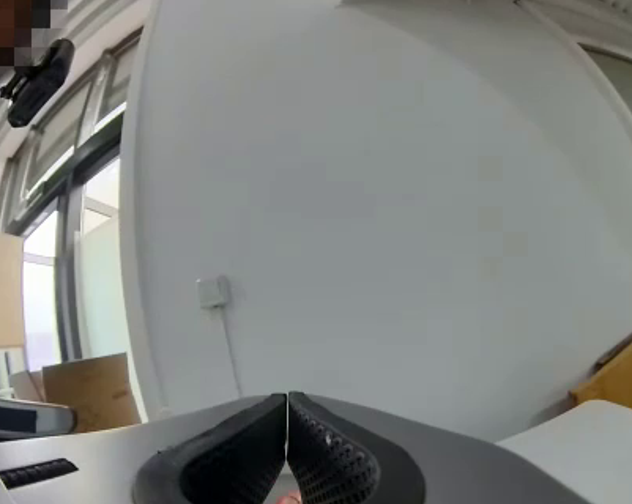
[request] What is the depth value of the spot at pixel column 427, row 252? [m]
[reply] ~0.61 m
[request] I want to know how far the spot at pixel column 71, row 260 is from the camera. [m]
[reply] ~1.15 m
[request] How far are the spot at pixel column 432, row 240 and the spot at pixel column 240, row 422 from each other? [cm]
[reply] ~65 cm
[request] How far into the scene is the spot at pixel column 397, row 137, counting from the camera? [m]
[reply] ~0.69 m
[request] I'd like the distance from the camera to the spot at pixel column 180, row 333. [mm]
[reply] ~643 mm
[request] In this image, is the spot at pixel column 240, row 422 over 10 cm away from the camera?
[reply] no
